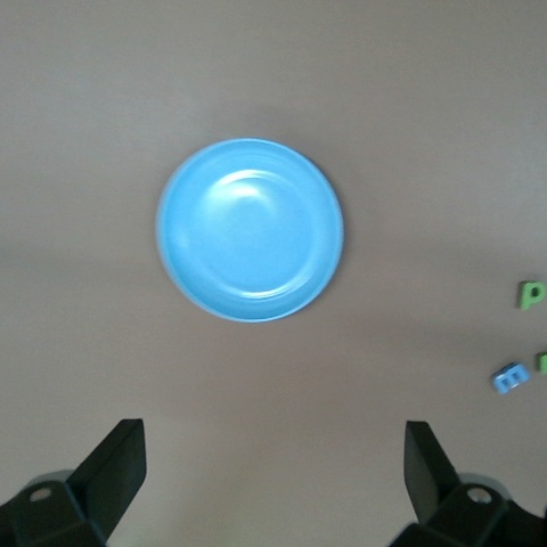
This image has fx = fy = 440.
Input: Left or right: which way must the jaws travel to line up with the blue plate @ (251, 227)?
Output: left
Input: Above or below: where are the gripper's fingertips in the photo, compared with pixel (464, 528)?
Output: above
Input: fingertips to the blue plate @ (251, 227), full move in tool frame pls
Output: left: 4.7 cm, up: 9.0 cm, forward: 34.1 cm
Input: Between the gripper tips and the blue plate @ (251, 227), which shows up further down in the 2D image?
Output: the gripper tips
